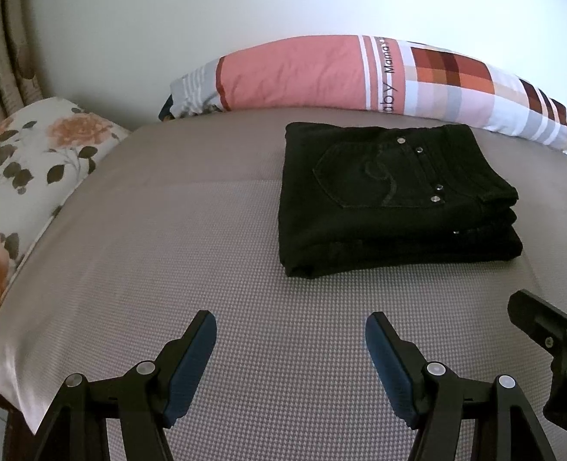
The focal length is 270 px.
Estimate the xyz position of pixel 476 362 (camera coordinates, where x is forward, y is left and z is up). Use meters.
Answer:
(0.145, -0.148, -0.099)

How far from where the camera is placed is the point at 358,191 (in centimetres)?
25.9

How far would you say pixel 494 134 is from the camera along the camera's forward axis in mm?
406

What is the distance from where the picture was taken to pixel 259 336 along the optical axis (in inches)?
7.36

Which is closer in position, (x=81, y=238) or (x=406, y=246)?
(x=406, y=246)

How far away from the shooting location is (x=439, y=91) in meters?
0.379

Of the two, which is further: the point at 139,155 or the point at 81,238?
the point at 139,155

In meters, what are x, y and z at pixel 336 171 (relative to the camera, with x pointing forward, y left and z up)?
(0.281, -0.058, 0.065)

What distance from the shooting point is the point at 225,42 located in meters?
0.479

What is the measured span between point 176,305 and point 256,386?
10.1 cm

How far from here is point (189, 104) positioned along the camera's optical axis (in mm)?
524

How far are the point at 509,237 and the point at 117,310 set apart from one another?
0.397m

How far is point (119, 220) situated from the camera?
1.007 feet

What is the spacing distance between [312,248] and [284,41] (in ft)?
1.537

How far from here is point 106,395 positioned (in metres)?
0.059

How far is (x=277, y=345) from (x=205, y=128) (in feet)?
1.434

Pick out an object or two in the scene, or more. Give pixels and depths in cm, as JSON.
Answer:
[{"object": "black pants", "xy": [396, 198], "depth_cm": 24.2}, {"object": "grey bedsheet", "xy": [159, 233], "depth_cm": 27.9}]

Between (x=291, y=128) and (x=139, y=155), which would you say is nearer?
(x=291, y=128)
